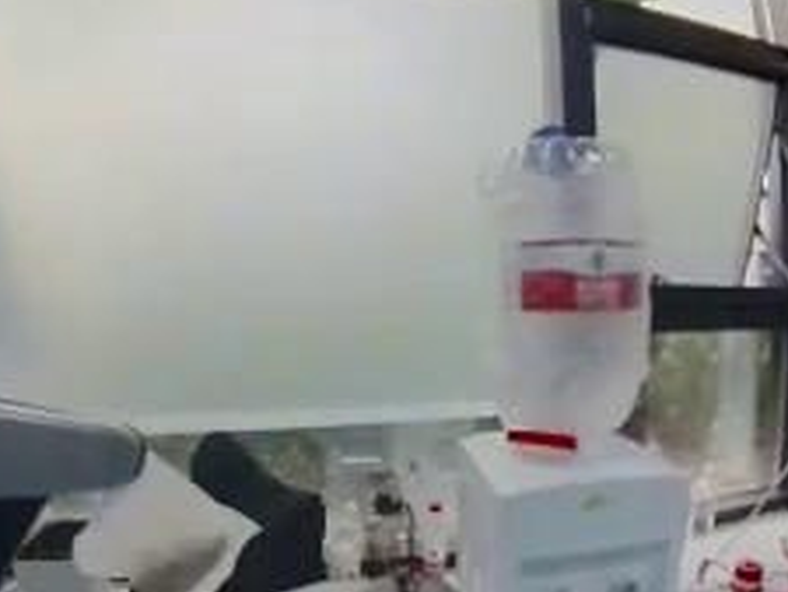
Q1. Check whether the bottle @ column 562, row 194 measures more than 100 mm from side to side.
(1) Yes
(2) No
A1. (1) Yes

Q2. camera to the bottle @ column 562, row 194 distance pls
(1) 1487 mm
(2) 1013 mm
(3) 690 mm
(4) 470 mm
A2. (3) 690 mm

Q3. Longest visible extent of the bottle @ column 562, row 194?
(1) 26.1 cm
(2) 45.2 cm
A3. (2) 45.2 cm

